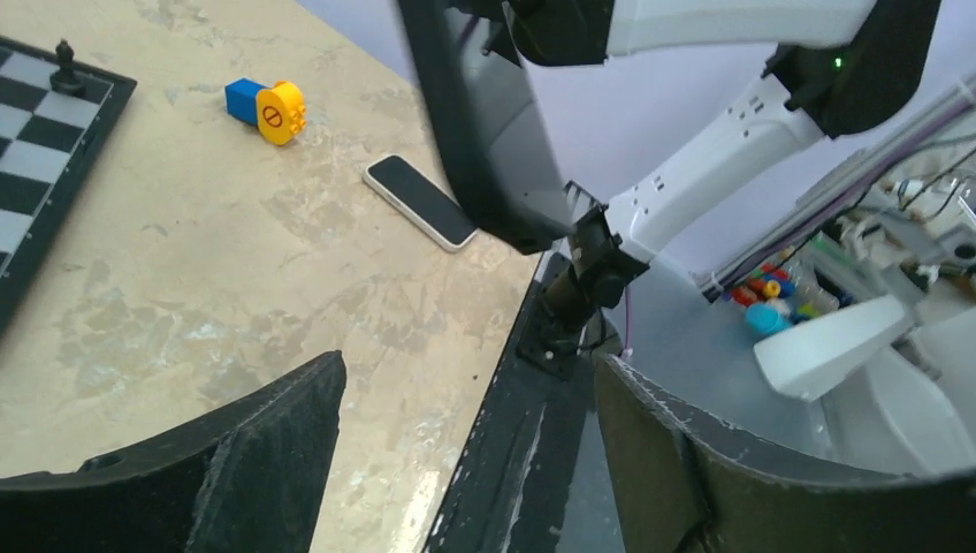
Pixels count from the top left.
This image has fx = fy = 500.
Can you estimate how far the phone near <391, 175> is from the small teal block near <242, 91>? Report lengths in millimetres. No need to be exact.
About 183 mm
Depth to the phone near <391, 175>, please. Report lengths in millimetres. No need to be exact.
About 614 mm
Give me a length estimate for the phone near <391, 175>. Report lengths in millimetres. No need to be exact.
About 152 mm
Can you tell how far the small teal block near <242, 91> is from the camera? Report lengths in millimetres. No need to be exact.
About 531 mm
